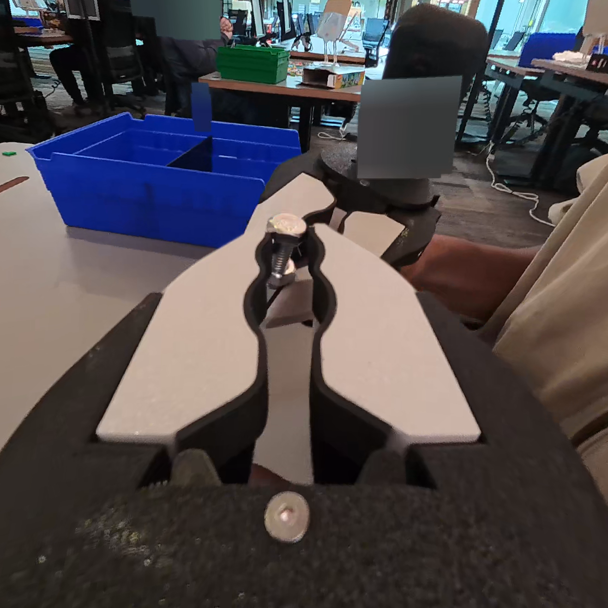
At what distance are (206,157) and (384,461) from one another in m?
0.57

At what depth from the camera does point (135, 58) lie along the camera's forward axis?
10.558 feet

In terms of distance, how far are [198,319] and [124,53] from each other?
4137mm

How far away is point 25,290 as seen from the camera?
1.196 ft

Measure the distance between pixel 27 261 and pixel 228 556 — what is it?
470 millimetres

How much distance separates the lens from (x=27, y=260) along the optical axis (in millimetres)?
402

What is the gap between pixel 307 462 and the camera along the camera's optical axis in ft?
0.86

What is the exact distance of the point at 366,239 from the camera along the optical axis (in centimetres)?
17.8

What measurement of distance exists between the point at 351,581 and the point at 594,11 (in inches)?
108.57

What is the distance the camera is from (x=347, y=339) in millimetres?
83

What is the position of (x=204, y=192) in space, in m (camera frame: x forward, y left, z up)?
(0.394, 0.111, 0.126)

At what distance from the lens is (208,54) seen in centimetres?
178.5

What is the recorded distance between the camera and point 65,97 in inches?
148.12

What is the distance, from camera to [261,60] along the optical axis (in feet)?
4.90

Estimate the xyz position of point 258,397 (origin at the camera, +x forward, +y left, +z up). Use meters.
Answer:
(0.073, 0.009, -0.017)

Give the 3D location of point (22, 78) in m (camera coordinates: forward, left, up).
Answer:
(2.253, 1.894, 1.520)
